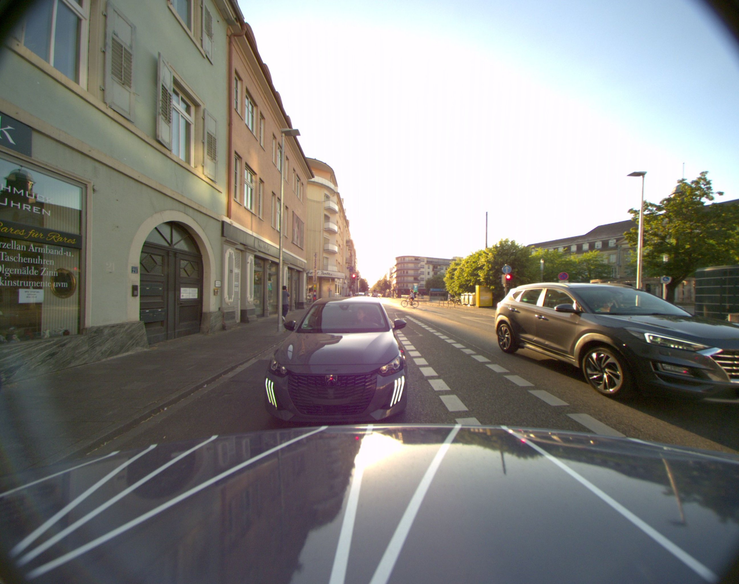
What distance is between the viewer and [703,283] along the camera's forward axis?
37.4 ft

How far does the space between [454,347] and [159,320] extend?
26.1ft

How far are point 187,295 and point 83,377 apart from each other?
11.9ft

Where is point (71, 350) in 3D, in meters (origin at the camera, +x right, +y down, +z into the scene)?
(-5.16, 0.95, 4.47)

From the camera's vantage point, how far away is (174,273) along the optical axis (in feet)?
23.9

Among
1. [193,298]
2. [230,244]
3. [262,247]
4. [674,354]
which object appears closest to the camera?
[674,354]

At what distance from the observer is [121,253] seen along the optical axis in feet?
17.8

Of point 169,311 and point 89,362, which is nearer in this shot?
point 89,362

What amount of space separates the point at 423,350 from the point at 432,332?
3.17m

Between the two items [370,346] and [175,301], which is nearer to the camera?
[370,346]

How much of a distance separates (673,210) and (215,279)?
913 inches

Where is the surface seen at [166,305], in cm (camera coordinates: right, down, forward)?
(-550, 29, 698)

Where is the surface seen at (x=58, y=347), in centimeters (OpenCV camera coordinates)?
(-520, 88, 432)

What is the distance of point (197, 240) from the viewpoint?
25.8 ft

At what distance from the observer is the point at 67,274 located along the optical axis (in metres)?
4.64

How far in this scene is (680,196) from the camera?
48.3 feet

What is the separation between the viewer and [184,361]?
5.74m

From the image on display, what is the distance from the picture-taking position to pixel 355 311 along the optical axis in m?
4.28

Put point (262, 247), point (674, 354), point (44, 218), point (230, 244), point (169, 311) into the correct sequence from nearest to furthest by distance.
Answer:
point (674, 354) → point (44, 218) → point (169, 311) → point (230, 244) → point (262, 247)

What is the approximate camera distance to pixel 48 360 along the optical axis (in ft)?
13.7

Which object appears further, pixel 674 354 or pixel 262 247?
pixel 262 247

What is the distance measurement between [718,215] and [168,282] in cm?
2256

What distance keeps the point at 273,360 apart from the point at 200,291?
269 inches
